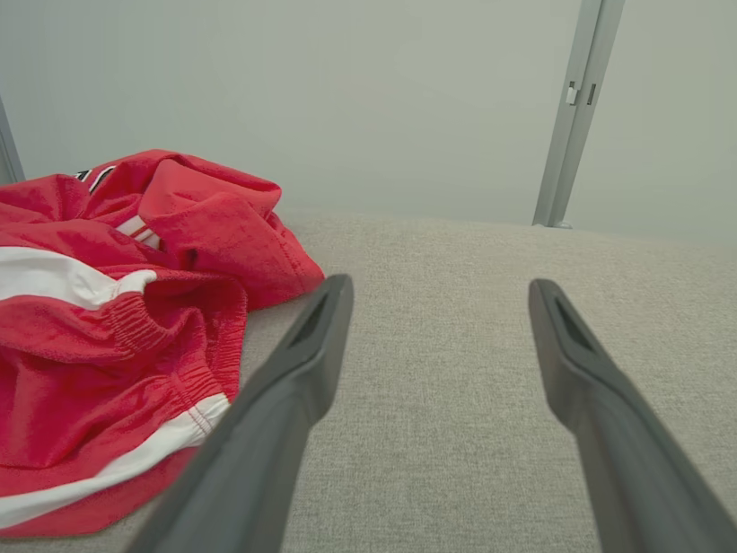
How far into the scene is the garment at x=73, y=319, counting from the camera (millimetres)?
217 millimetres, roughly.
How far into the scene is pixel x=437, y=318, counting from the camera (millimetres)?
318 millimetres, roughly.
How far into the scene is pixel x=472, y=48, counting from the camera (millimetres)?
645 millimetres, roughly.
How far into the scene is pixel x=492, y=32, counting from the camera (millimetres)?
632 millimetres, roughly.
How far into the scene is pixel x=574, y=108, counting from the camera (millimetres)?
684 millimetres, roughly.
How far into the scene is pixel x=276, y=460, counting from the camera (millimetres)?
69 millimetres, roughly.
